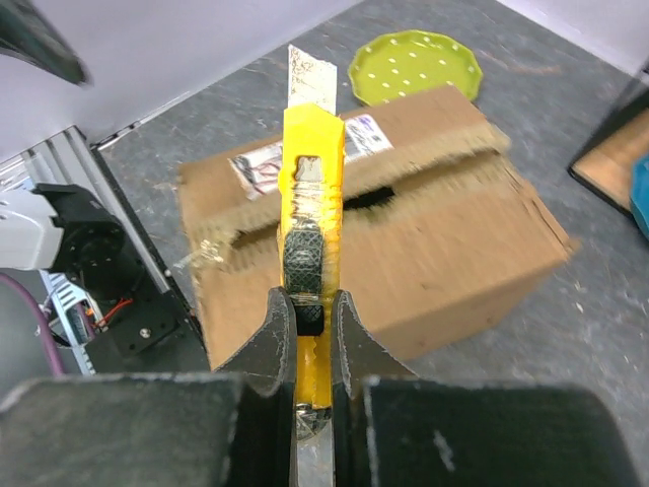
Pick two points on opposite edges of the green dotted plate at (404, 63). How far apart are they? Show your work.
Actual size ≈ 19.3 cm
Edge pixels: (349, 70), (476, 63)
Size in the image = √((476 − 349)² + (70 − 63)²) = 127 px
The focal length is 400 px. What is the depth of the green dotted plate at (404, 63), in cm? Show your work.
Depth = focal length × actual size / size in the image = 400 × 19.3 / 127 = 60.8 cm
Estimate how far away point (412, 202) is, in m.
0.300
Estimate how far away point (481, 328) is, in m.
0.414
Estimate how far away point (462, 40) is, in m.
0.654
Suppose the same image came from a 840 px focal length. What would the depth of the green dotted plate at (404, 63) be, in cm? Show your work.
Depth = focal length × actual size / size in the image = 840 × 19.3 / 127 = 127.7 cm
